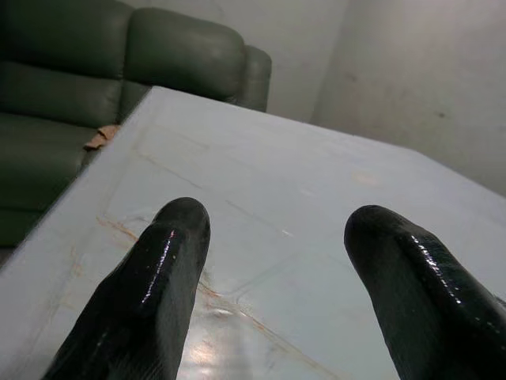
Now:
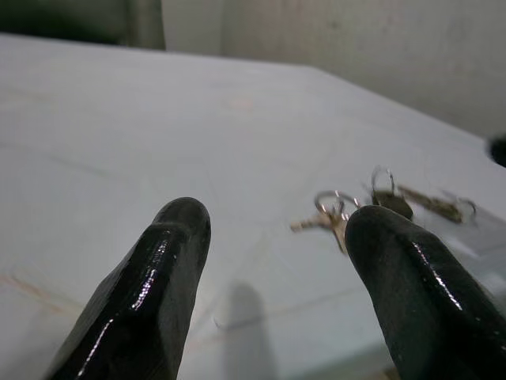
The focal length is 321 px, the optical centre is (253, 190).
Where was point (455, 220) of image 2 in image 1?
out of view
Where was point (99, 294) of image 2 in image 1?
on the gripper
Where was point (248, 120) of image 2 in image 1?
[377, 200]
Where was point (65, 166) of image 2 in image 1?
[243, 219]
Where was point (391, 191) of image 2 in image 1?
out of view
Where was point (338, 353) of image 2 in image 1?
out of view
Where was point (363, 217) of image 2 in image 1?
on the gripper
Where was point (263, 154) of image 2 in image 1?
hidden
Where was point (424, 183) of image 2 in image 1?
out of view
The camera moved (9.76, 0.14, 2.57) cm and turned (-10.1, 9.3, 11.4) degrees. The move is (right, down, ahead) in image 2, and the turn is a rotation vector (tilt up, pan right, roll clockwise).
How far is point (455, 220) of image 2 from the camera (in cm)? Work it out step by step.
Same point in image 1: out of view, so can't triangulate
Depth ≈ 28.4 cm
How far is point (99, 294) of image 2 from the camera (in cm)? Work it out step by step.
Same point in image 1: it moves with the camera, so can't triangulate
Depth ≈ 6.3 cm
